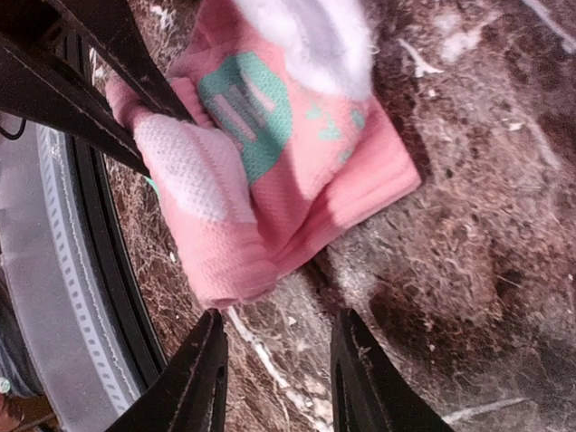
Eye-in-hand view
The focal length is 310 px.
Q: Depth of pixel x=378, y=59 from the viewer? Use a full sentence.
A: The depth of pixel x=378, y=59 is 9.3 centimeters.
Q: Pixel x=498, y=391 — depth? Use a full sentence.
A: From the lens, pixel x=498, y=391 is about 8.2 centimeters away.
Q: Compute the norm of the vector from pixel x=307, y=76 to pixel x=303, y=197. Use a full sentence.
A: Pixel x=307, y=76 and pixel x=303, y=197 are 3.7 centimeters apart.
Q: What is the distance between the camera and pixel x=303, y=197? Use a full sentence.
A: Seen from the camera, pixel x=303, y=197 lies at a depth of 9.6 centimeters.
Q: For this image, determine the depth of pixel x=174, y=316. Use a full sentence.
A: Looking through the camera, pixel x=174, y=316 is about 15.6 centimeters away.
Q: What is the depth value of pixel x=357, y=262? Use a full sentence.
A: In camera coordinates, pixel x=357, y=262 has a depth of 10.5 centimeters.
